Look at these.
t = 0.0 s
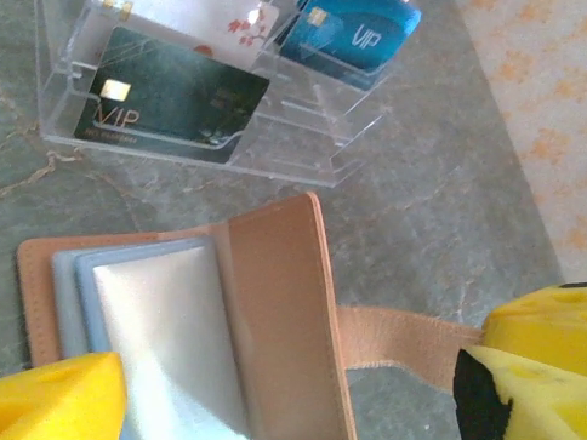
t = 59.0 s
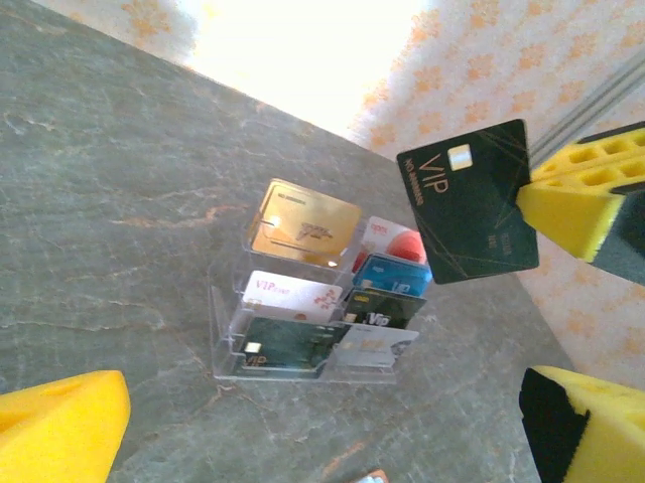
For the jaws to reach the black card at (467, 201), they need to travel 2.6 inches right, 0.4 inches up and 4.1 inches forward.
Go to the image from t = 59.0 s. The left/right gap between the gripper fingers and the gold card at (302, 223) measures 0.7 inches left.
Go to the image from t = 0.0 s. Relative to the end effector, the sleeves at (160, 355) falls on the left.
